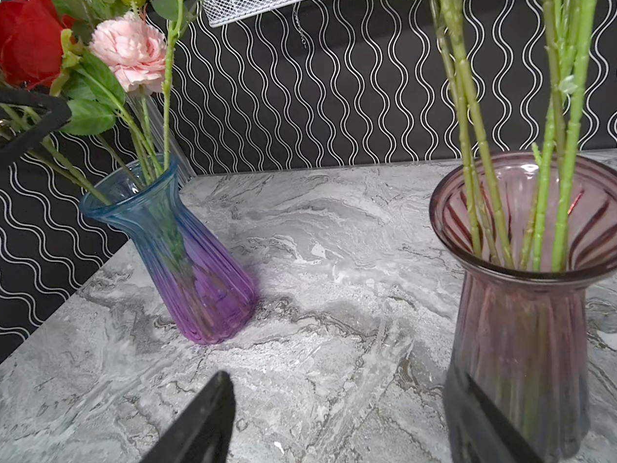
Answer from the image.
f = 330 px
How far does the camera sit from the pink vase seen at (x=520, y=321)? Tell me briefly.
About 17.6 centimetres from the camera.
Looking at the gripper, is the pink vase seen at (x=520, y=321) off to its left or its right? Tell me briefly.
Right, that's it.
